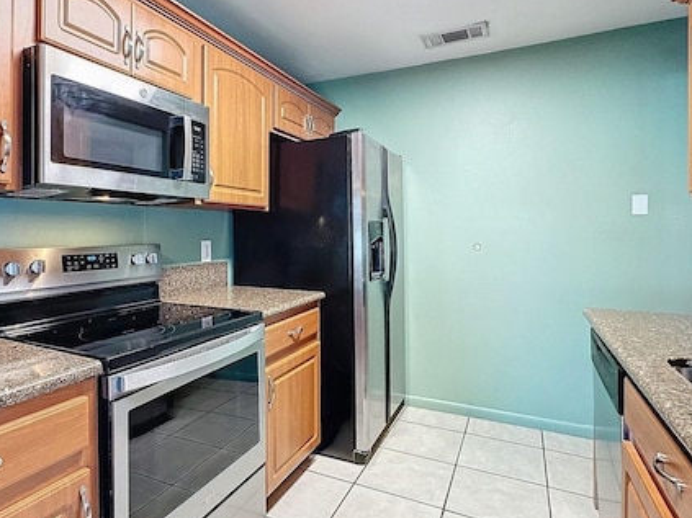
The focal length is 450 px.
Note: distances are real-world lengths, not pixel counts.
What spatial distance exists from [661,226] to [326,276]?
1.82 metres

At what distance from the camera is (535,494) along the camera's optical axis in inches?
88.7

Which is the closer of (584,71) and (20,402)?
(20,402)

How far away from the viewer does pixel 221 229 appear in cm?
247

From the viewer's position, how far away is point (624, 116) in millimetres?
2676

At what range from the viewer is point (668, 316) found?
79.5 inches

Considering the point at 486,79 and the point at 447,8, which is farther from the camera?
the point at 486,79

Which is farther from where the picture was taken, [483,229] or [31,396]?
[483,229]

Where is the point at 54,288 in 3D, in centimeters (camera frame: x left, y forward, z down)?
(103, 146, 10)

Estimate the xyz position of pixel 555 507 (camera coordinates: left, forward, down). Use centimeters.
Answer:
(-87, 216, 105)

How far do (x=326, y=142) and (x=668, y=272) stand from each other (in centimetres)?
195

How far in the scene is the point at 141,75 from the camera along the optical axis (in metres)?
1.47

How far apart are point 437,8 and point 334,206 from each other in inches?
42.7

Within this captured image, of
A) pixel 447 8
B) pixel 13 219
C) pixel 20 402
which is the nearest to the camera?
pixel 20 402

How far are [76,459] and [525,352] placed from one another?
2560mm

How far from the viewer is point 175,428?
1310 mm

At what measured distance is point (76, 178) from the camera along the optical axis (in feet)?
3.94

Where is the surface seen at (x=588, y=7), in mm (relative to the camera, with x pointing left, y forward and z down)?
(-1157, 2314, -1241)

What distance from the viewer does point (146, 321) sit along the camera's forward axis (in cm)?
154

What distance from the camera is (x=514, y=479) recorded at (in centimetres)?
237

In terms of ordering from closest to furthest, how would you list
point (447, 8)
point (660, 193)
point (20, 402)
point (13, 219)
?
1. point (20, 402)
2. point (13, 219)
3. point (447, 8)
4. point (660, 193)

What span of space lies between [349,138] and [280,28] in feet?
2.40

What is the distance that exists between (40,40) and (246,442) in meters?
1.48
